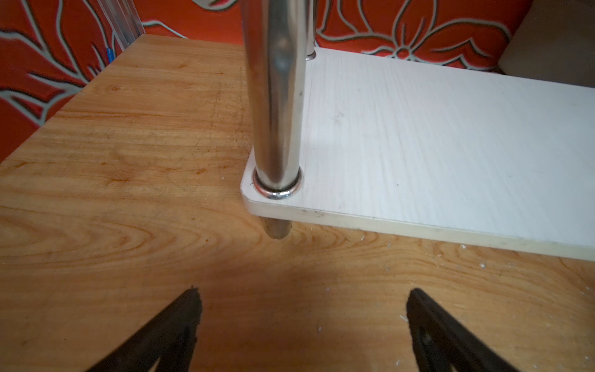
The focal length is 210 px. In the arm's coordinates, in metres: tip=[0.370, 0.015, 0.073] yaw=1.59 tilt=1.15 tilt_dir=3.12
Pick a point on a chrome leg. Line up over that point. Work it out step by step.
Chrome leg: pixel (273, 19)
Where the gripper would land: (292, 318)
Offset right in the picture ≈ -0.016 m
Offset up in the picture ≈ 0.056 m
Picture right, in the arm's axes = (cos(yaw), sin(yaw)) = (cos(1.59), sin(1.59)) = (-0.019, 1.000)
Picture up, in the arm's axes = (-sin(yaw), cos(yaw)) = (-1.000, -0.019)
Move = offset right × picture right + offset up × picture up = -0.016 × (-0.019, 1.000) + 0.056 × (-1.000, -0.019) = (-0.056, -0.017) m
Target = tip + move = (0.370, 0.015) + (-0.056, -0.017) = (0.314, -0.002) m
Distance to move = √((-0.056)² + (-0.017)²) = 0.059 m
Lined up before the move (within 0.02 m)? 0.059 ≥ 0.02, so no
